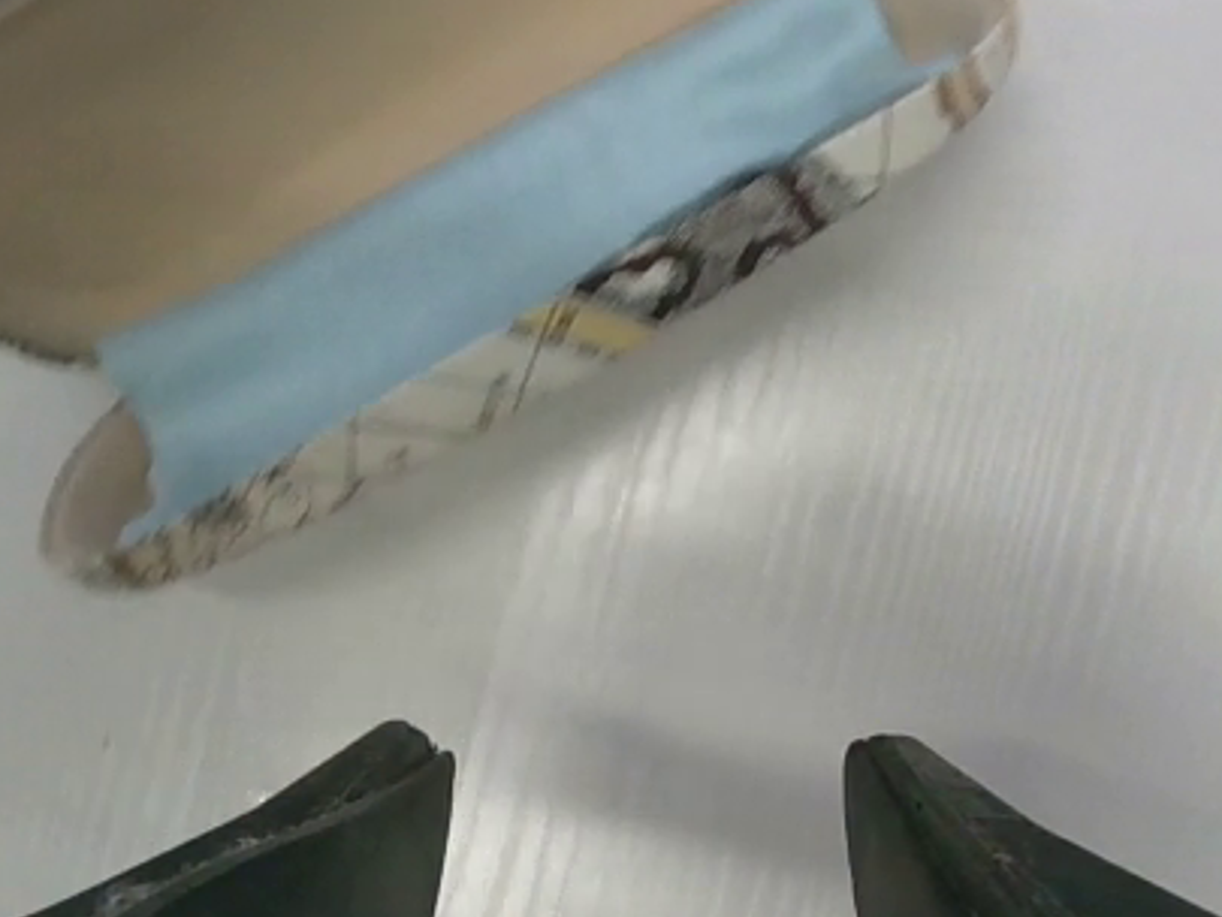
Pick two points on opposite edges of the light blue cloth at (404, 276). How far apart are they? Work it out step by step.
Physical span ≈ 13.8 cm
Opposite edges: (147, 426), (874, 3)
Span in pixels = √((874 − 147)² + (426 − 3)²) = 841 px
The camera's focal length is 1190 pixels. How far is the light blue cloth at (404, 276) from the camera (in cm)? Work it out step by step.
Depth = focal length × physical span ÷ span in pixels = 1190 × 13.8 ÷ 841 = 19.5 cm
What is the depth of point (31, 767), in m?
0.22
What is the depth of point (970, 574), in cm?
20.5
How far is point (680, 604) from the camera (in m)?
0.21
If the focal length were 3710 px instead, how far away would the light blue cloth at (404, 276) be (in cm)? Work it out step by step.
Depth = focal length × physical span ÷ span in pixels = 3710 × 13.8 ÷ 841 = 60.9 cm
